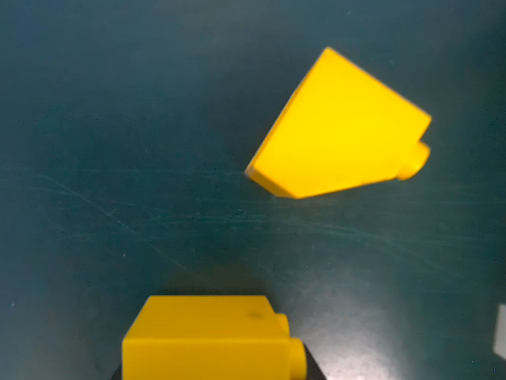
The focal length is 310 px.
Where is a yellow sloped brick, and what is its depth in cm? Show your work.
Location: (338, 126)
Edges: (313, 196), (387, 86)
Span in pixels = √((387 − 313)² + (196 − 86)²) = 133 px
Actual span ≈ 3.2 cm
Distance = focal length × actual span ÷ span in pixels = 310 × 3.2 ÷ 133 = 7.5 cm
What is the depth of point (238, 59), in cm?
10.6
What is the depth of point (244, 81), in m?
0.106
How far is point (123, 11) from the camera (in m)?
0.108
